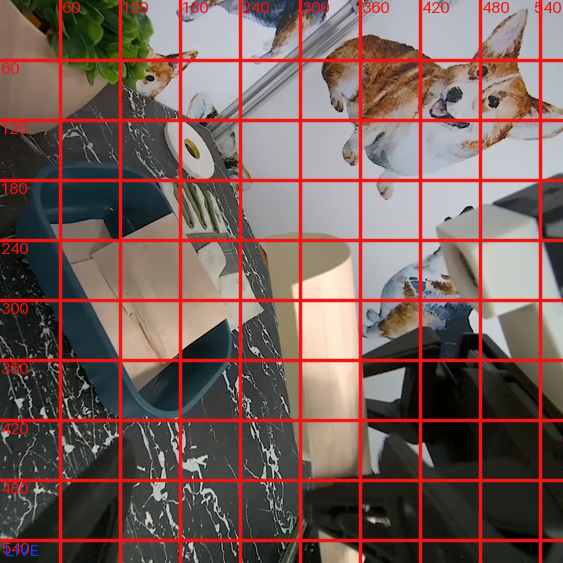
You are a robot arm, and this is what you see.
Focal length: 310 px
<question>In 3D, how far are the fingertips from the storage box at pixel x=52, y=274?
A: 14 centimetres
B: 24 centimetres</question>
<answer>B</answer>
